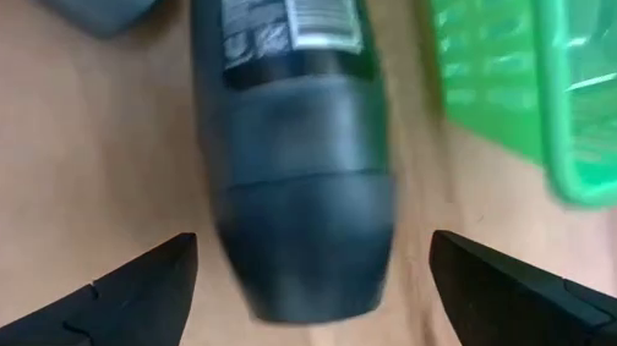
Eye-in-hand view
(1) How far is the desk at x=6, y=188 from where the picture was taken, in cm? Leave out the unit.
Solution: 10.2
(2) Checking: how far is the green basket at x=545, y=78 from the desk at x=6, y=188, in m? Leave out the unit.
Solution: 0.127
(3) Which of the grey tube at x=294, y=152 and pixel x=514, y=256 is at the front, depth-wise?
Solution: grey tube at x=294, y=152
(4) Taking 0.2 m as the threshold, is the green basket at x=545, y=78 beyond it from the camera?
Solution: no
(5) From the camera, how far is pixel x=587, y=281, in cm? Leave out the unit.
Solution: 15.0
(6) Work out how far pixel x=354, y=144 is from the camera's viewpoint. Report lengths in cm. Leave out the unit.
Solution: 8.1
